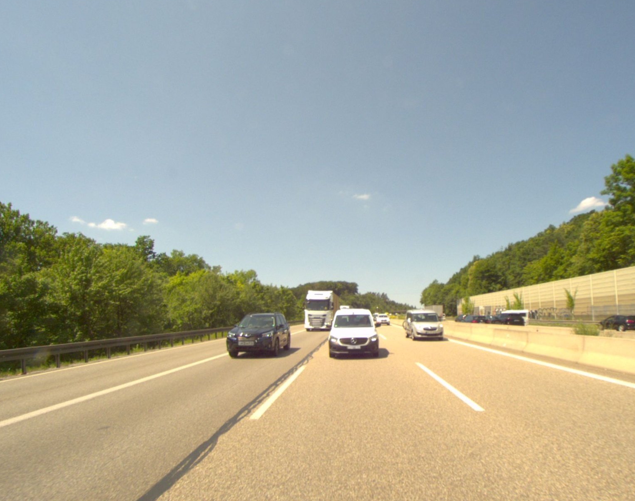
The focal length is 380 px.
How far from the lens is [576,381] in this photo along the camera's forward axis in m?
7.87

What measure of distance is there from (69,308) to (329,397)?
21905 mm

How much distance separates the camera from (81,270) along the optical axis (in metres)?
23.0

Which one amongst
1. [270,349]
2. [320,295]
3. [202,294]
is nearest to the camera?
[270,349]

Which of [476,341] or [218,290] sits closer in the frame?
[476,341]

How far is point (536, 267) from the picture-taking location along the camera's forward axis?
71.9 meters

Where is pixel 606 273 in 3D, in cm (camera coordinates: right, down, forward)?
(3093, 235, 3781)

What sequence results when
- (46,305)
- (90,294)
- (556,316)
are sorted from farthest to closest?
(556,316)
(90,294)
(46,305)

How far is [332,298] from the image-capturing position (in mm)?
37419

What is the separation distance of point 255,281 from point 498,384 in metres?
63.0

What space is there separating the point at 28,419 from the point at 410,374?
8067 mm

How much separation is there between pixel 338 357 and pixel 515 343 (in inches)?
290

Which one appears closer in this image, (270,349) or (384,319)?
(270,349)

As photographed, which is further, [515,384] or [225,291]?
[225,291]

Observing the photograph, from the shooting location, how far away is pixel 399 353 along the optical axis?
15.1 meters

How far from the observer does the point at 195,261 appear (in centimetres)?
7789

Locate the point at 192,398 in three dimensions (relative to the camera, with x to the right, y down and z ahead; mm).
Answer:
(-2577, 3090, 7769)

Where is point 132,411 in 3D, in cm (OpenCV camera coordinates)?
(-333, 293, 684)

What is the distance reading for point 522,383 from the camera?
795 cm

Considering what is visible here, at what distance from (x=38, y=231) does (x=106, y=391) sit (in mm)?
46903

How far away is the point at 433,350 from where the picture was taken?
1581cm

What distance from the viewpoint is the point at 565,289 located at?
45399 mm

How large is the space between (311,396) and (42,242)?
50423 millimetres
